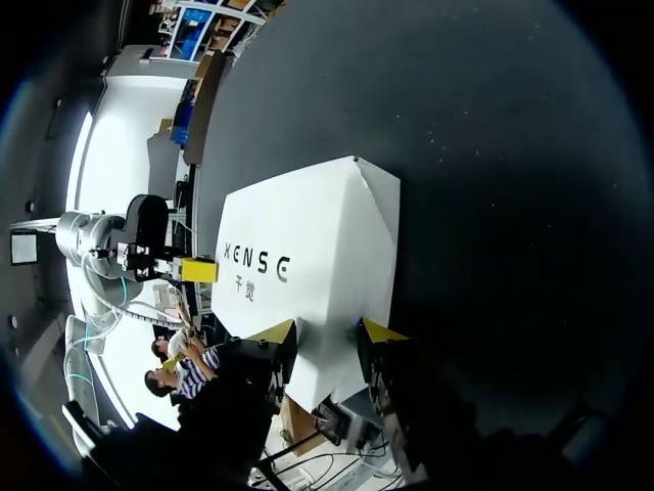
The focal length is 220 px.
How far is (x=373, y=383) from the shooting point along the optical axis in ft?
0.242

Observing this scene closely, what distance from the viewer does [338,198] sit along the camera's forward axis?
101mm

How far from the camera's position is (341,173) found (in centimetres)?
10.2

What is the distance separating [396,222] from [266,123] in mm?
232

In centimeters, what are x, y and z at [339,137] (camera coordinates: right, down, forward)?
(0.8, -8.4, 15.1)

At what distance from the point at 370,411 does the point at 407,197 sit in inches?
6.28

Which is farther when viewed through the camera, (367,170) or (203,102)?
(203,102)

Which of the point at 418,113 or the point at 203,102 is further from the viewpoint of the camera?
the point at 203,102

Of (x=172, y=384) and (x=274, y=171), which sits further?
(x=172, y=384)

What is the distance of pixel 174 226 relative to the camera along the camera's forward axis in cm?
108.5

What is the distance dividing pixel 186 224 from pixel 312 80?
1257mm

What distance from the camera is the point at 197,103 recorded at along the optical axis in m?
1.311

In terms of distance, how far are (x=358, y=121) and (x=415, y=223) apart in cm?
8.6

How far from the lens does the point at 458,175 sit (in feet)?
0.301

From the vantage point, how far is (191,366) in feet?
3.701

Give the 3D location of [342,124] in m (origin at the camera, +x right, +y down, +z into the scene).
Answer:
(0.010, -0.094, 0.148)

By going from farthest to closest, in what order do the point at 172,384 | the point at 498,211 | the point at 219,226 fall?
1. the point at 172,384
2. the point at 219,226
3. the point at 498,211

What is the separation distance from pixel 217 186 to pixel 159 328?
10.827ft

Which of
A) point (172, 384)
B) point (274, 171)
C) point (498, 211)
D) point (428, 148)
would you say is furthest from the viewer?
point (172, 384)

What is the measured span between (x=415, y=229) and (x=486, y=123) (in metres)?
0.074

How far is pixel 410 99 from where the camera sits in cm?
10.6

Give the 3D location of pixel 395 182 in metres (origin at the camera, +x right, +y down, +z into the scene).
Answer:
(0.038, -0.036, 0.115)

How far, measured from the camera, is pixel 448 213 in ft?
0.321
